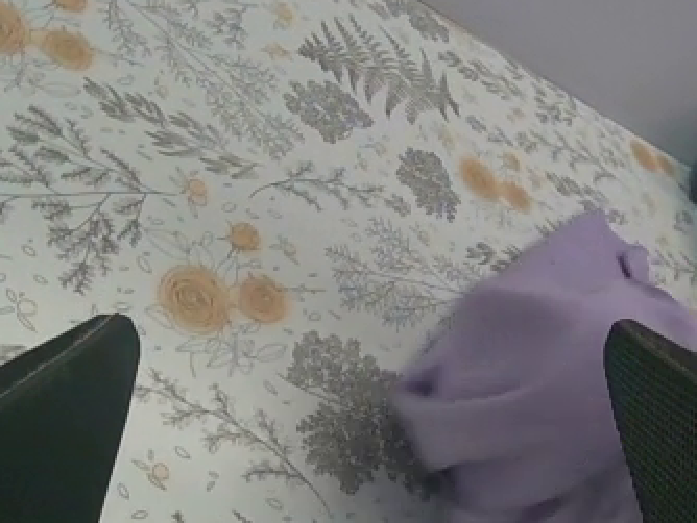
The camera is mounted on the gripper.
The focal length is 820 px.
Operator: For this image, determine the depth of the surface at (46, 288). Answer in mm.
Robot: 378 millimetres.
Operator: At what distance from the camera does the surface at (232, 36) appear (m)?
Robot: 0.543 metres.
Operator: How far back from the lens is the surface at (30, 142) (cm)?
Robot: 41.1 centimetres.
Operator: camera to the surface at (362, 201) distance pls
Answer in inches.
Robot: 21.2 inches.
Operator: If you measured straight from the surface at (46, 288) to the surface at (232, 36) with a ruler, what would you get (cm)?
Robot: 23.9 centimetres.
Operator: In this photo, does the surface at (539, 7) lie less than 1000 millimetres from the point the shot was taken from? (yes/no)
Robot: Yes.
